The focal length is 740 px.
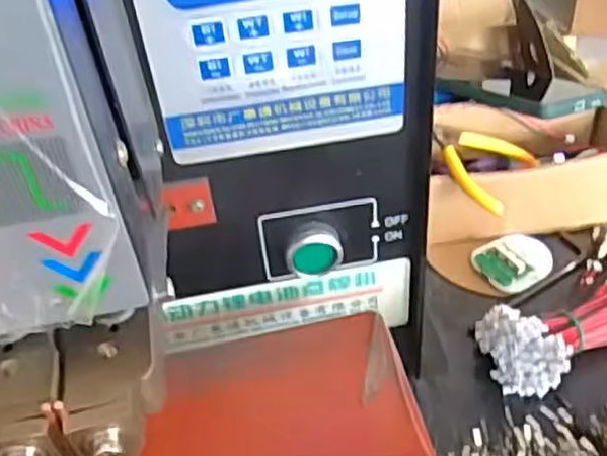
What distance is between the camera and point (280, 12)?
0.304 meters

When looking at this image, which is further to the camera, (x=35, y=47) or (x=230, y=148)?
(x=230, y=148)

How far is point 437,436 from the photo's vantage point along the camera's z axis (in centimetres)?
44.8

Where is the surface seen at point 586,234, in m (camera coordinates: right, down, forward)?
(0.227, 0.005, 0.580)

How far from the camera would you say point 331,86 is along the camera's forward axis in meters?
0.327

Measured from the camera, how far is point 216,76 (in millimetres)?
316

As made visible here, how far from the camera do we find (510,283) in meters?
0.535

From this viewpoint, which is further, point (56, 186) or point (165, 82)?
point (165, 82)

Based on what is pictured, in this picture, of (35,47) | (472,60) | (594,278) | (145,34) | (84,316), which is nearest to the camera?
(35,47)

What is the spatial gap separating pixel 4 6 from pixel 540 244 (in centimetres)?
47.7

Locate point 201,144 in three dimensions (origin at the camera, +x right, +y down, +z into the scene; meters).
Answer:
(-0.045, -0.037, 0.338)

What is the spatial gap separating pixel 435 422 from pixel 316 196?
181 millimetres

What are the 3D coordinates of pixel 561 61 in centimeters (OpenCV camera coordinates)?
(22.6, -14.5, 64.2)

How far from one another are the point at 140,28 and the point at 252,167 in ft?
0.277

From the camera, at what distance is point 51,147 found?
0.183 m

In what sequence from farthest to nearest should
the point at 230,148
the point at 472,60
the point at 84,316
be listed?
the point at 472,60, the point at 230,148, the point at 84,316

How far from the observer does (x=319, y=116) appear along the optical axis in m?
0.338

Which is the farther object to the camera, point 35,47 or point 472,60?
point 472,60

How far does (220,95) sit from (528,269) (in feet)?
1.027

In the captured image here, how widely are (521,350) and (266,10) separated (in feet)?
0.861

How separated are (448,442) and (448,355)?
74 mm

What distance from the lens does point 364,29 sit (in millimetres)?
314

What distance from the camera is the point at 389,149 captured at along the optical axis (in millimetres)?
357
